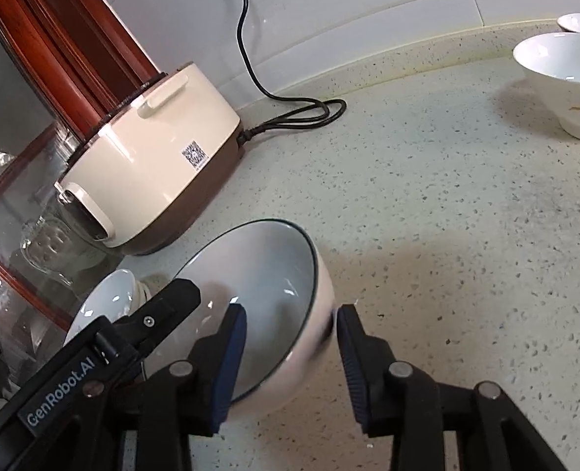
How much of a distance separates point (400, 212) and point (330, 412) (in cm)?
13.6

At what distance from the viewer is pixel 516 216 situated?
0.465 ft

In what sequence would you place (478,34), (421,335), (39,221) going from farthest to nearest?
(39,221)
(478,34)
(421,335)

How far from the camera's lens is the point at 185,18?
41.5 cm

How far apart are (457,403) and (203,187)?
0.38m

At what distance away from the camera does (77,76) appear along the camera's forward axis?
0.46 metres

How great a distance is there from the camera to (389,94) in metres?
0.34

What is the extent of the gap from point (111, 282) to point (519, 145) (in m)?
0.41

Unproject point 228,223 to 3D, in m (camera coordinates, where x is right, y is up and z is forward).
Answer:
(-0.067, 0.013, 0.323)

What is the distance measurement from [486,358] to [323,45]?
0.44 m

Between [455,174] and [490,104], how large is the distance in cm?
11.1

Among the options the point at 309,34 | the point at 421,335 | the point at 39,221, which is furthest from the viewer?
the point at 39,221

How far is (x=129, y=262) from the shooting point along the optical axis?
42.3 centimetres

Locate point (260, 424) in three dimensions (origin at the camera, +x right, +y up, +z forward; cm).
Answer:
(-1.6, -10.4, 14.2)

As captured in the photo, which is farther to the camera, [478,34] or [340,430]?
[478,34]

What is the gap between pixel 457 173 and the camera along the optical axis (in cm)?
19.1

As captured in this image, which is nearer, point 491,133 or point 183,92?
point 491,133

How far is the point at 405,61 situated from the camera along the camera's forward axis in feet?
1.15

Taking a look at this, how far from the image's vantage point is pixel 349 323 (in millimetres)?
99

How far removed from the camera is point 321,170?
0.29 metres

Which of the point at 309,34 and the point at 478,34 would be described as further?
the point at 309,34

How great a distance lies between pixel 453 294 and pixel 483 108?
0.20 meters

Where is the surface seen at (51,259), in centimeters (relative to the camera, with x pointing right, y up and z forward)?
(-49.5, -4.9, 48.4)
